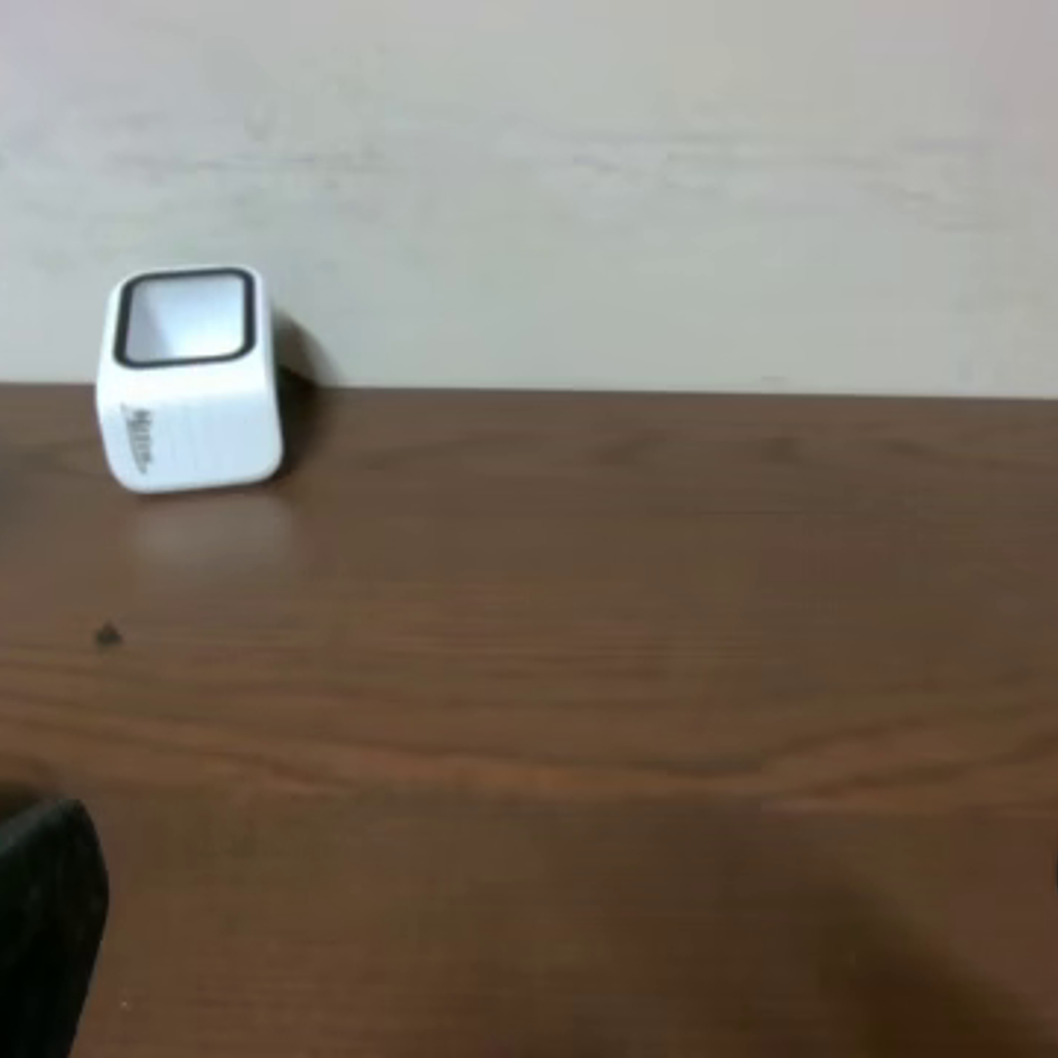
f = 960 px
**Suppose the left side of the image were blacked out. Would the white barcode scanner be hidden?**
yes

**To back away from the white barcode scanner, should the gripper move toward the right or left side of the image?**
right

